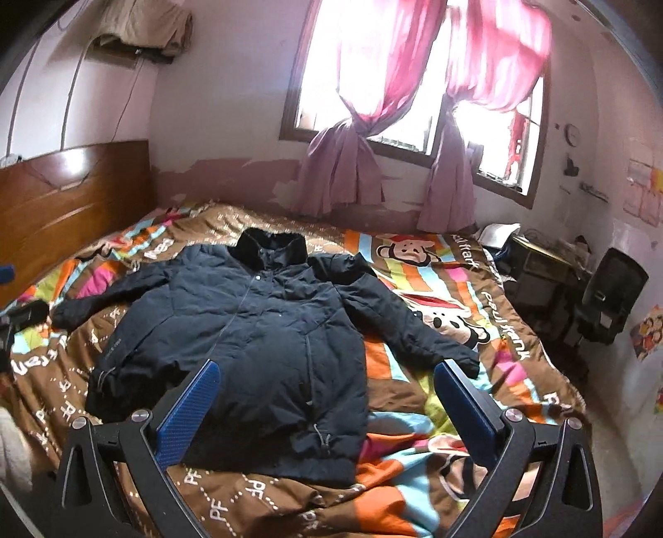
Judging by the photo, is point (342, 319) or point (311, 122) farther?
point (311, 122)

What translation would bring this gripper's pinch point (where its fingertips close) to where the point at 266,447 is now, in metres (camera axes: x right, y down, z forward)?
(-0.094, 0.204, 0.189)

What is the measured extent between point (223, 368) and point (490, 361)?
2.367 ft

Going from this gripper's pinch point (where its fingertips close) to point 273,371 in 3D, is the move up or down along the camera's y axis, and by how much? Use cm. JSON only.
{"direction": "down", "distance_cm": 10.4}

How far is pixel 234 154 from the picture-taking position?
49.31 inches

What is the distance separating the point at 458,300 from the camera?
0.92 meters

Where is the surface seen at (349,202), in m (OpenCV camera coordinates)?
(0.116, -0.456, 1.320)

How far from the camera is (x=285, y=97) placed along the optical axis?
43.20 inches

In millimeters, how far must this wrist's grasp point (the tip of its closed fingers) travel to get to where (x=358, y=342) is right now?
387

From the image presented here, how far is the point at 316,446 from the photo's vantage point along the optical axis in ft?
1.06

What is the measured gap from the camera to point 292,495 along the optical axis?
24.5cm

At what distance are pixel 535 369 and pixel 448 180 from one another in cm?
110.5

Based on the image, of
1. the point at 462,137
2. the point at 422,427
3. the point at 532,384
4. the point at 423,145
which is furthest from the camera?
the point at 423,145

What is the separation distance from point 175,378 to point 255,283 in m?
0.38

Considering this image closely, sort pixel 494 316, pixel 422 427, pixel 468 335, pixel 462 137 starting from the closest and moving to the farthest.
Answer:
pixel 422 427
pixel 468 335
pixel 494 316
pixel 462 137

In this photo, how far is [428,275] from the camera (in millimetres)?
1088

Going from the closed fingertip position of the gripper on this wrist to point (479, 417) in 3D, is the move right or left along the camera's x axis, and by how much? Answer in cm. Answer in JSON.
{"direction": "right", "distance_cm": 5.0}

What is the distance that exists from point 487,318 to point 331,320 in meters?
0.68

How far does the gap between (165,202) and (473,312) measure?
1.83 m

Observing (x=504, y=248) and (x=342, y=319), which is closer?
(x=342, y=319)

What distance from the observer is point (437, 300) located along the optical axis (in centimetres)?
88.2

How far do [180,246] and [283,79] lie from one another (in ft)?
3.47

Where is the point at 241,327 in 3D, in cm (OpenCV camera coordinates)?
(-18.4, 8.8, 51.5)

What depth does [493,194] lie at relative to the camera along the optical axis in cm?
133.3

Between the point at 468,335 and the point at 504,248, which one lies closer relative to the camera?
the point at 468,335

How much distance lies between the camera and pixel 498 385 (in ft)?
1.85

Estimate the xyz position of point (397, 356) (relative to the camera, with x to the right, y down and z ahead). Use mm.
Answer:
(165, 168, 579)
